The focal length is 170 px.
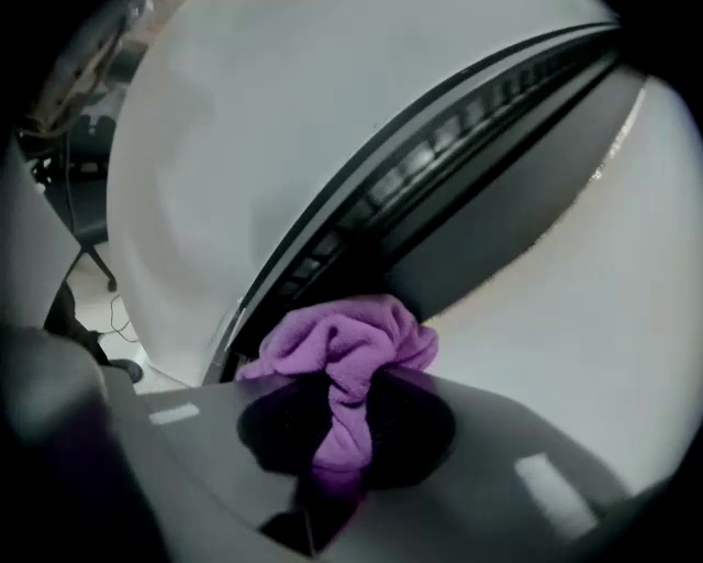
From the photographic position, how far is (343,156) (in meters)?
0.119

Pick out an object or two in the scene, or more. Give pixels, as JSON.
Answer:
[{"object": "purple cloth", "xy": [346, 342]}]
